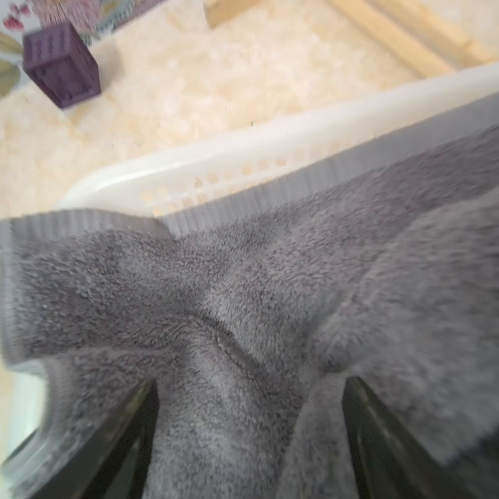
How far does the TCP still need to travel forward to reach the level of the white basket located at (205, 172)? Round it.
~10 centimetres.
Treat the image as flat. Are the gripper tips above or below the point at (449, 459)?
Above.
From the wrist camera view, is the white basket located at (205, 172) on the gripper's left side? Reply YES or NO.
YES.
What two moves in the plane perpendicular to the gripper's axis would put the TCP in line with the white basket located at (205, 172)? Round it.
Left 3 centimetres; up 5 centimetres.
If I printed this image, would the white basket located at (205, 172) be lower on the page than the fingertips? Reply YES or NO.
NO.
